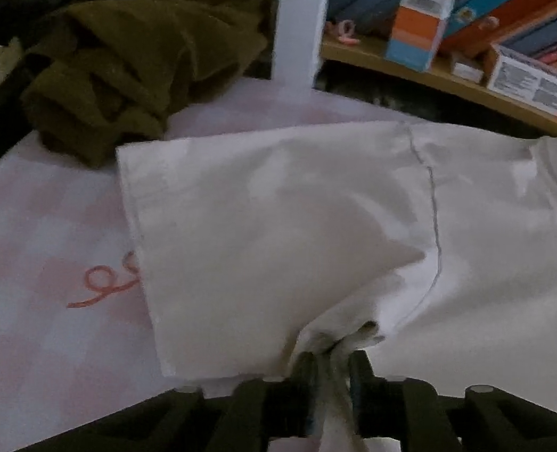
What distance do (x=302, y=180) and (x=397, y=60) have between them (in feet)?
0.568

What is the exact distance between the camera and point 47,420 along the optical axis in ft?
0.441

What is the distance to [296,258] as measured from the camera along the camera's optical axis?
20.9 cm

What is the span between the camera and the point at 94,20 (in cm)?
21.0

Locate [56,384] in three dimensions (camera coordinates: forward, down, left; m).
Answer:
(0.147, 0.066, 0.101)

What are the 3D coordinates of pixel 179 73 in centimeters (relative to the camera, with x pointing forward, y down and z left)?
(27.5, -11.3, 7.6)

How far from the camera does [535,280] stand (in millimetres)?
206

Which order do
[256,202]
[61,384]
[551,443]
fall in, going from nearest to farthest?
[551,443] < [61,384] < [256,202]

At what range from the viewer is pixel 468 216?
24.0cm

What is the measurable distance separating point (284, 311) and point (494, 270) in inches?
5.04

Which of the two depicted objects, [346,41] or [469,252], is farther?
[346,41]

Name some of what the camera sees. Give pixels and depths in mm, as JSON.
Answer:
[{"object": "pink checked mat", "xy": [13, 324], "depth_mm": 165}, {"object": "white T-shirt", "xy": [518, 239], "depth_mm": 231}]

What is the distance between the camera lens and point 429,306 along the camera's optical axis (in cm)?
18.9

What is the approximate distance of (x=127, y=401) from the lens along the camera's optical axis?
146mm

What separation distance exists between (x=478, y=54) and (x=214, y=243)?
32.9 centimetres

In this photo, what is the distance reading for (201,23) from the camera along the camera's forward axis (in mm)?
270

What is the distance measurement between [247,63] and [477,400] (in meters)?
0.317

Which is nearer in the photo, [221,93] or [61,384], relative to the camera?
[61,384]
